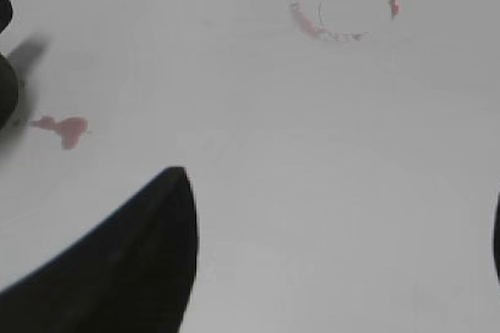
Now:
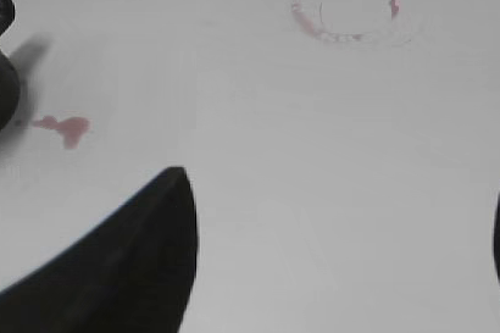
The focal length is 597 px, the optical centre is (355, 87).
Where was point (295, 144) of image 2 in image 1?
[294, 144]
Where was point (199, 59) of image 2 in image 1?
[197, 59]
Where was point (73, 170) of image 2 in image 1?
[71, 170]
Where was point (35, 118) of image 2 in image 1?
[34, 119]
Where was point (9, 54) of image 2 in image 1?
[7, 54]
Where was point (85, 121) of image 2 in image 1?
[83, 121]
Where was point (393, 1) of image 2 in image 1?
[393, 1]
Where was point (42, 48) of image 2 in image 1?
[40, 48]
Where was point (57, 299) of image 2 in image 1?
on the gripper
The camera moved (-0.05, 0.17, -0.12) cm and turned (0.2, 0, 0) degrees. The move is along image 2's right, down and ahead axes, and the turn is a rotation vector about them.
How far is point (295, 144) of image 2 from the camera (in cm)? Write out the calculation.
Match in image 1: (294, 144)
Lens distortion: small
Without the rotation = (294, 144) rotated by (-0.2, 0, 0) degrees = (294, 146)
Disparity in y = 146 - 144 = 2 px, too small to triangulate
Estimated depth ≈ 38.3 cm
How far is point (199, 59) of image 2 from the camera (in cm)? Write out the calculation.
Match in image 1: (197, 59)
Lens distortion: small
Without the rotation = (197, 59) rotated by (-0.2, 0, 0) degrees = (197, 61)
Disparity in x = 197 - 199 = -2 px, too small to triangulate
Estimated depth ≈ 42.8 cm
